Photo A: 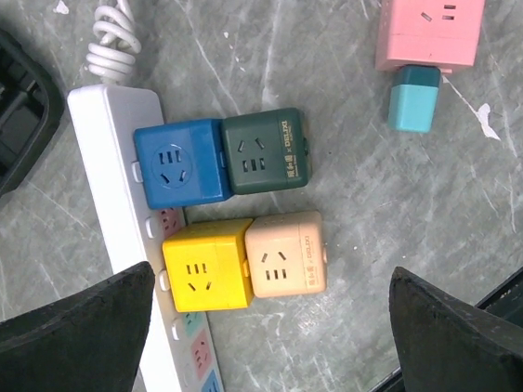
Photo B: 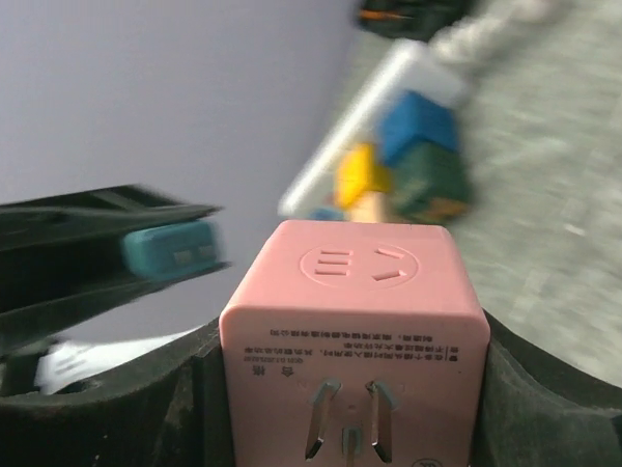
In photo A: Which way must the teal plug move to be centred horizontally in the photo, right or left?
left
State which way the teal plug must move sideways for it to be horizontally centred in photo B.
right
